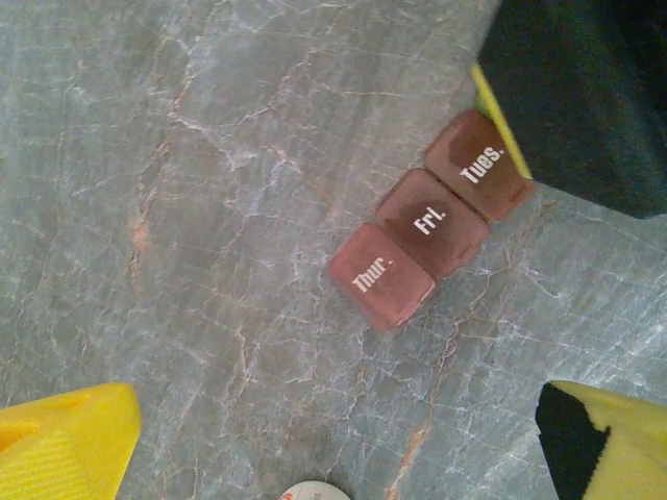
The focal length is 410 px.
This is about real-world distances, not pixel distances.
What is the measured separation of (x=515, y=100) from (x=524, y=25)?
1.9 centimetres

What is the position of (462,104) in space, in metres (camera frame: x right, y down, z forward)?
(0.057, -0.063, 0.175)

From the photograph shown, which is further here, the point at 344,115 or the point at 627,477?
the point at 344,115

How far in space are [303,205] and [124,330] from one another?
0.386ft

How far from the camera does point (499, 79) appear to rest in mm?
101

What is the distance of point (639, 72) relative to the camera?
74 millimetres

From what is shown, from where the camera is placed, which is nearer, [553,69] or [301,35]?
[553,69]

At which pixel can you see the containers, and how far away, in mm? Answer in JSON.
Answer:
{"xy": [429, 221], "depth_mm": 158}

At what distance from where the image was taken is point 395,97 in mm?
180

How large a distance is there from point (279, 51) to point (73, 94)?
0.377 ft

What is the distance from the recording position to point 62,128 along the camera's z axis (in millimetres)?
216

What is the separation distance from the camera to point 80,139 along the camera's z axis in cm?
21.4

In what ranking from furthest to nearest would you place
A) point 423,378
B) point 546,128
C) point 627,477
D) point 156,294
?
point 156,294 > point 423,378 > point 546,128 > point 627,477

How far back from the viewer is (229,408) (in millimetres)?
205

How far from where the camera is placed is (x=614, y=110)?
7.6cm

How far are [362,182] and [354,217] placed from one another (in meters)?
0.016

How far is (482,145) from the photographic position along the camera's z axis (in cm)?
15.2

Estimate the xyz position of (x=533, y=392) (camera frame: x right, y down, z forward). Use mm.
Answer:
(88, 61, 174)
